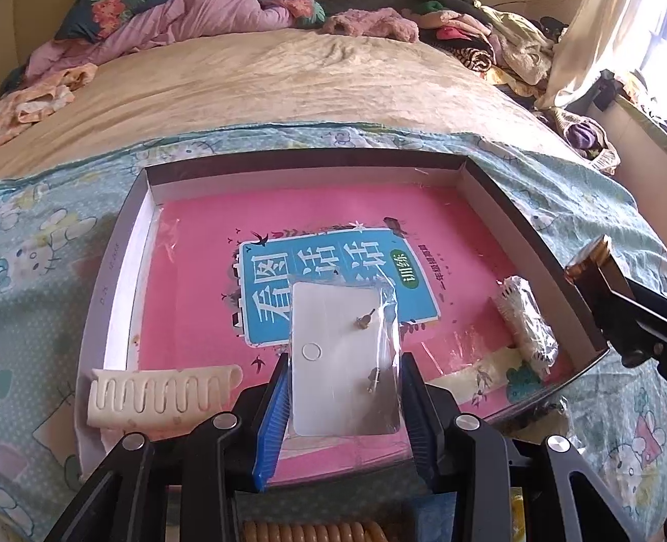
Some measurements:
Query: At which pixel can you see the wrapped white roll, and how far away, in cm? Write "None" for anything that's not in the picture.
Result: (529, 327), 17 centimeters
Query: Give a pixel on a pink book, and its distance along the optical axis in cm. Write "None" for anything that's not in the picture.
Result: (447, 242), 24 centimeters
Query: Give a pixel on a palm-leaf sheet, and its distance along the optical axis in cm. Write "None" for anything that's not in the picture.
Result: None
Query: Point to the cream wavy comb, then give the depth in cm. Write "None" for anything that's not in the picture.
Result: (162, 388), 11 centimeters
